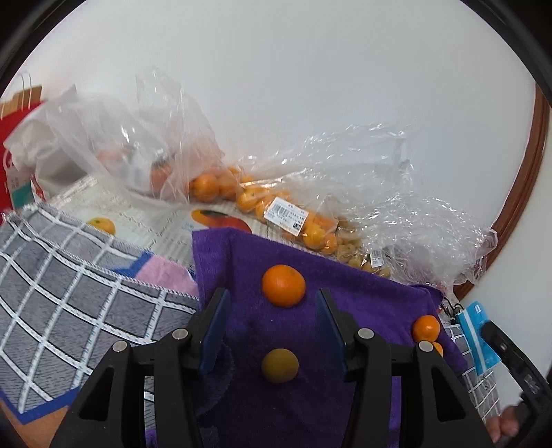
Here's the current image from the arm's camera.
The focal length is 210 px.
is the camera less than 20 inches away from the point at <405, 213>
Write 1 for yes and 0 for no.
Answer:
1
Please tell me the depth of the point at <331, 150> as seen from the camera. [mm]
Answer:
279 millimetres
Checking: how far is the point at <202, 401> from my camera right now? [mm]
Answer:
84 millimetres
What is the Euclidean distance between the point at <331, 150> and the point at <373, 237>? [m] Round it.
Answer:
0.15 metres
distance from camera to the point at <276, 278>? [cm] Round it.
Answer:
18 centimetres
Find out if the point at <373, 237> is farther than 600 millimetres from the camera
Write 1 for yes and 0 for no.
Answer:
0
